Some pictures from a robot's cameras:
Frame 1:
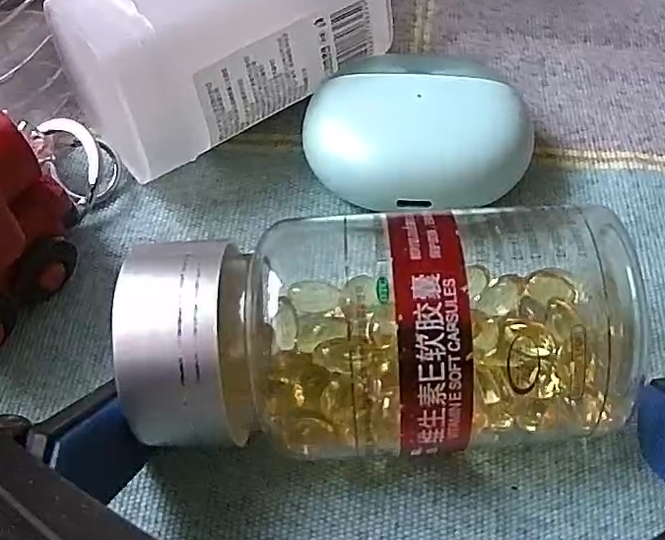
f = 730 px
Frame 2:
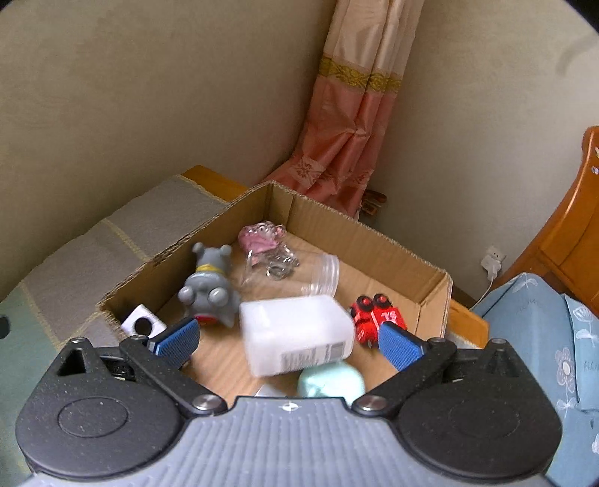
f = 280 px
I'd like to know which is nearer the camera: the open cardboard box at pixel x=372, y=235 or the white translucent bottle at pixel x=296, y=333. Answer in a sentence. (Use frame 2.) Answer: Out of the open cardboard box at pixel x=372, y=235 and the white translucent bottle at pixel x=296, y=333, closest to the camera is the white translucent bottle.
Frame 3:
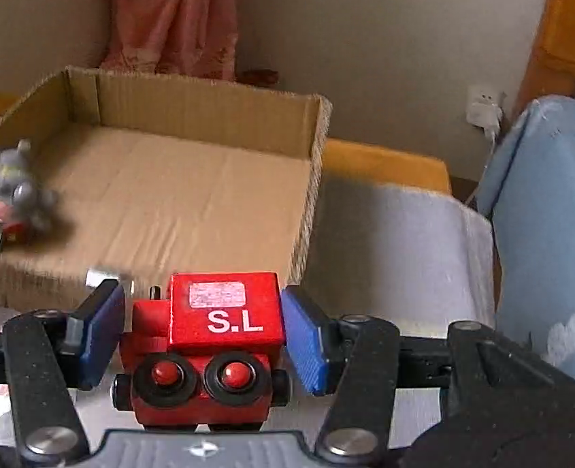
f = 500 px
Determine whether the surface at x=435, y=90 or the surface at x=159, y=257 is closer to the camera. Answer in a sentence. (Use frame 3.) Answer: Looking at the surface at x=435, y=90 and the surface at x=159, y=257, what sits nearer the lens is the surface at x=159, y=257.
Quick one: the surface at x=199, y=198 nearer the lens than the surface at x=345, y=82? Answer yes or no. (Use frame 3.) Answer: Yes
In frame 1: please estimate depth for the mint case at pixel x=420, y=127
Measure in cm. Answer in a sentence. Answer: From where the picture was taken, the mint case at pixel x=420, y=127 is about 17.5cm away.
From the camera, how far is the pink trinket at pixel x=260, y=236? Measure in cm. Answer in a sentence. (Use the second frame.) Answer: The distance between the lens and the pink trinket at pixel x=260, y=236 is 31.4cm.
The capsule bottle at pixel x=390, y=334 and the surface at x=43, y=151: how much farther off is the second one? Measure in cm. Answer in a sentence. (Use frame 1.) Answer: The surface at x=43, y=151 is farther from the camera than the capsule bottle at pixel x=390, y=334 by 8.7cm.
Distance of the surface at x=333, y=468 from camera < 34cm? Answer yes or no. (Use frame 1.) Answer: Yes
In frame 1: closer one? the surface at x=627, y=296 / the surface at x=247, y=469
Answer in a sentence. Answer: Weighing the surface at x=627, y=296 against the surface at x=247, y=469 for camera distance, the nearer is the surface at x=627, y=296.
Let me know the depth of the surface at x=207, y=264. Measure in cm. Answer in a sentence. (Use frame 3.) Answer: Looking through the camera, the surface at x=207, y=264 is about 34.7cm away.
